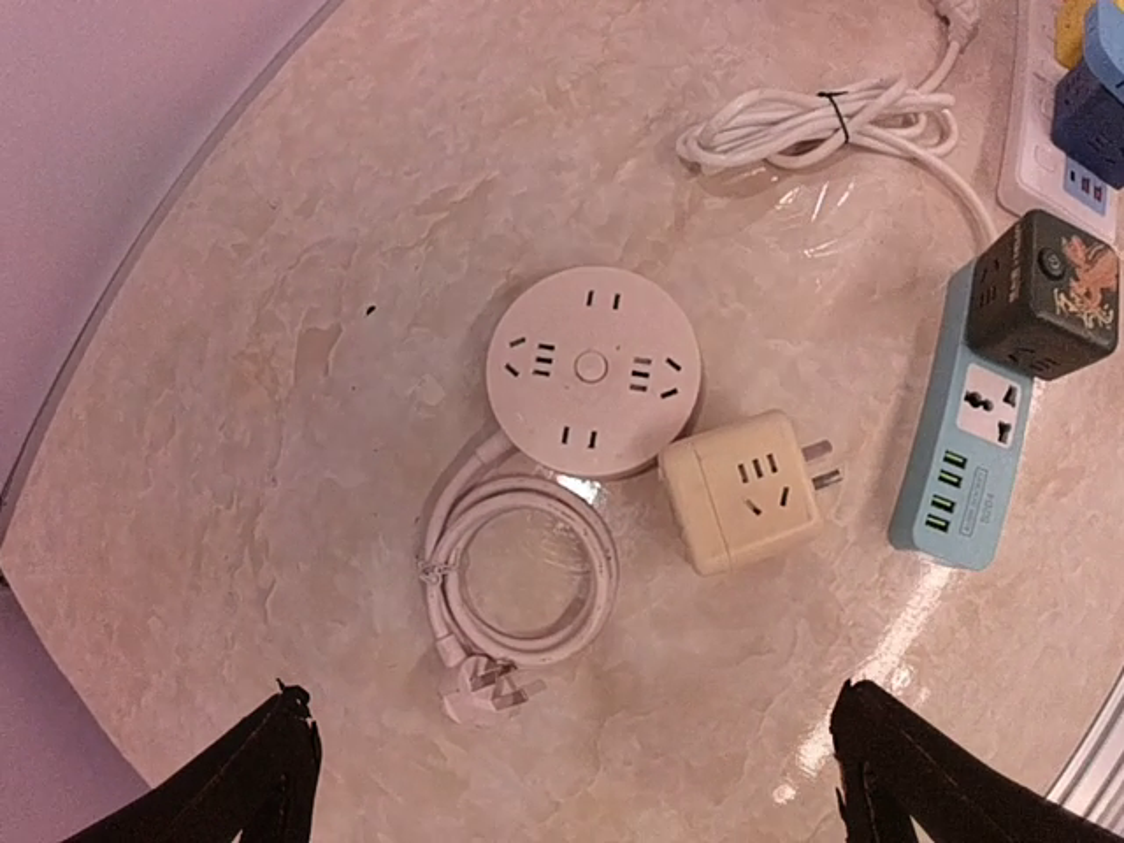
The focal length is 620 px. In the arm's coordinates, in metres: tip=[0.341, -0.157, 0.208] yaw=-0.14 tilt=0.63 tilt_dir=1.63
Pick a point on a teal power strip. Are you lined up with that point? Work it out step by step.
Teal power strip: pixel (954, 499)
Spot straight below the gripper: (632, 590)
Offset right in the picture ≈ 0.157 m
Offset up in the picture ≈ 0.034 m
Picture right, in the arm's axes = (cos(yaw), sin(yaw)) = (cos(-0.14), sin(-0.14)) = (0.990, -0.140)
Picture up, in the arm's axes = (-sin(yaw), cos(yaw)) = (0.140, 0.990)
Move = offset right * picture right + offset up * picture up = 0.157 * (0.990, -0.140) + 0.034 * (0.140, 0.990) = (0.160, 0.012) m
Target = tip + move = (0.341, -0.157) + (0.160, 0.012) = (0.501, -0.145) m
Distance to move = sqrt(0.160^2 + 0.012^2) = 0.160 m
Lined up (within 0.02 m)? 0.160 >= 0.02, so no
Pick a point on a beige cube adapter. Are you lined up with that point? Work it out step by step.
Beige cube adapter: pixel (740, 483)
Spot straight below the gripper: (632, 590)
Offset right in the picture ≈ 0.048 m
Offset up in the picture ≈ 0.047 m
Picture right, in the arm's axes = (cos(yaw), sin(yaw)) = (cos(-0.14), sin(-0.14)) = (0.990, -0.140)
Picture up, in the arm's axes = (-sin(yaw), cos(yaw)) = (0.140, 0.990)
Move = offset right * picture right + offset up * picture up = 0.048 * (0.990, -0.140) + 0.047 * (0.140, 0.990) = (0.054, 0.040) m
Target = tip + move = (0.341, -0.157) + (0.054, 0.040) = (0.395, -0.117) m
Distance to move = sqrt(0.054^2 + 0.040^2) = 0.067 m
Lined up (within 0.02 m)? 0.067 >= 0.02, so no
